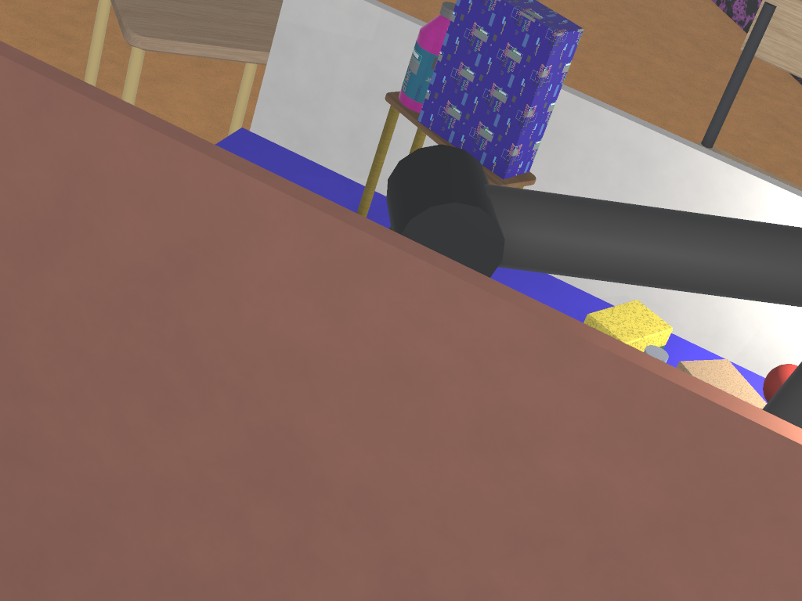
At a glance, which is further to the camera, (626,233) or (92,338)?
(626,233)

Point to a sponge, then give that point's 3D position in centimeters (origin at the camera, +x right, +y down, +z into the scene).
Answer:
(631, 325), at (32.2, 3.4, 200.9)

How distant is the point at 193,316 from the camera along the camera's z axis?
1163 millimetres

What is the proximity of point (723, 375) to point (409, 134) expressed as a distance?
607mm

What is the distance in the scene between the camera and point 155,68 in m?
3.891

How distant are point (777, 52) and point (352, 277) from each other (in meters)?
2.326

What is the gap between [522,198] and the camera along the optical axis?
1405 mm

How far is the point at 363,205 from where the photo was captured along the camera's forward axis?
2.108 m

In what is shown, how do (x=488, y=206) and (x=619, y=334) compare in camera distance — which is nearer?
(x=488, y=206)

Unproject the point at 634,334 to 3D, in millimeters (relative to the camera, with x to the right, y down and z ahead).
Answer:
(322, 47, 1989)

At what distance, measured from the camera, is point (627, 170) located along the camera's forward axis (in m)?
2.088

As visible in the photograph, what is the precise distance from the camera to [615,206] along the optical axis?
142.4 centimetres

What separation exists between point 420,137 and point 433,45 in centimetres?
17.5

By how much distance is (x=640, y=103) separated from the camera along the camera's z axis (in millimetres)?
4672

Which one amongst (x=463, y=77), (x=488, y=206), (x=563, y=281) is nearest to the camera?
(x=488, y=206)

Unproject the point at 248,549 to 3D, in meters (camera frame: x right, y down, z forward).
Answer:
(-0.132, 0.216, 1.246)

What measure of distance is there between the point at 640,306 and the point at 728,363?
15.1cm

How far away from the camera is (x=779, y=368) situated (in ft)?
6.519
